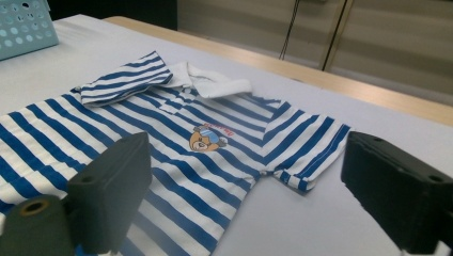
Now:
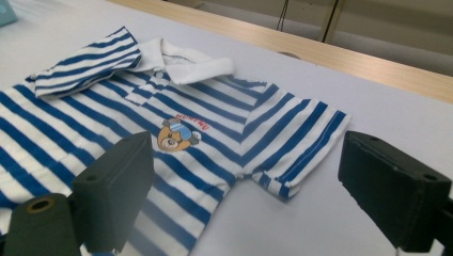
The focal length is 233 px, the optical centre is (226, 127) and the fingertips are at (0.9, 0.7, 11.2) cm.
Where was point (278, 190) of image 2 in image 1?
[297, 184]
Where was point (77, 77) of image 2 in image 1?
[116, 90]
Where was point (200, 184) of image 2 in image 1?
[230, 177]
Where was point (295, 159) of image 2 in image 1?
[310, 161]
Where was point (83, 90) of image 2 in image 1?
[121, 100]
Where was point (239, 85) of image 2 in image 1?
[257, 102]
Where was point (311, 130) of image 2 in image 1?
[321, 139]
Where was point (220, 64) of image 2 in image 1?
[240, 84]
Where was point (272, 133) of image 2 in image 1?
[289, 140]
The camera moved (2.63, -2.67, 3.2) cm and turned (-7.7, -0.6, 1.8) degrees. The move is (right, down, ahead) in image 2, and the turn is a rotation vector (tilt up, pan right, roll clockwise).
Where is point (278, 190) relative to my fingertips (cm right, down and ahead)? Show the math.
In image 1: (297, 184)
Lens distortion: small
With the camera's turn undone = (297, 184) rotated by (7.7, 0.6, -1.8) degrees = (299, 150)
Parallax in y = 150 − 190 = -40 px
Pixels from centre = 150 − 127 = 23 px
Depth = (focal length × move down − pixels from centre × move ahead) ÷ parallax = (233 × (-2.67) − 23 × 3.2) ÷ (-40) = (-622.11 − 73.6) ÷ (-40) = -695.71 ÷ (-40) = 17.4 cm
Right of the camera = (x − centre x) × depth ÷ focal length = (278 − 226) × 17.4 ÷ 233 = 3.9 cm
Down from the camera = (y − centre y) × depth ÷ focal length = (190 − 127) × 17.4 ÷ 233 = 4.7 cm
From the fingertips = (right, down, depth) − fingertips = (3.9, 4.7, 17.4) − (0.9, 0.7, 11.2) = (3.0, 4.0, 6.2) cm
If I closed now, would that point be between the fingertips? no
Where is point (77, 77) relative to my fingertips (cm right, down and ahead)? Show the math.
In image 1: (116, 90)
Lens distortion: small
With the camera's turn undone = (116, 90) rotated by (7.7, 0.6, -1.8) degrees = (114, 61)
Parallax in x = 114 − 77 = 37 px
Pixels from centre = 114 − 226 = -112 px
Depth = (focal length × move right − pixels from centre × move ahead) ÷ parallax = (233 × 2.63 − (-112) × 3.2) ÷ 37 = (612.79 − (-358.4)) ÷ 37 = 971.19 ÷ 37 = 26.2 cm
Right of the camera ≈ -16.9 cm
Down from the camera ≈ -5.7 cm
From the fingertips = (right, down, depth) − fingertips = (-16.9, -5.7, 26.2) − (0.9, 0.7, 11.2) = (-17.8, -6.4, 15.0) cm
If I closed now, would that point be between the fingertips? no
